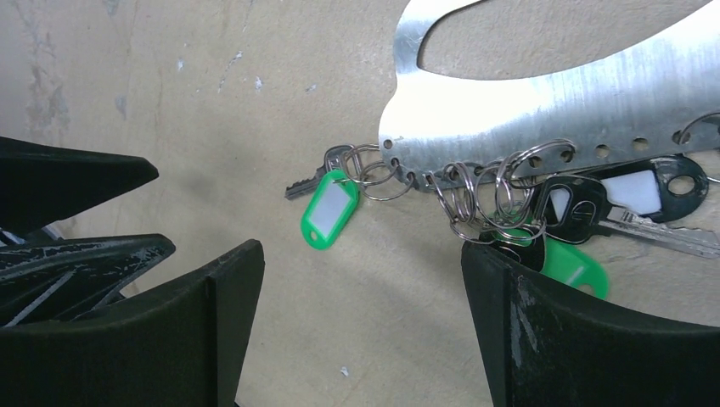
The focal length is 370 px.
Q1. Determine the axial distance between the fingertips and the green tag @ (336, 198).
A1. Approx. 0.035 m.

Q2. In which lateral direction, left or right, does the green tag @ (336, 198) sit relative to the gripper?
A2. Left.

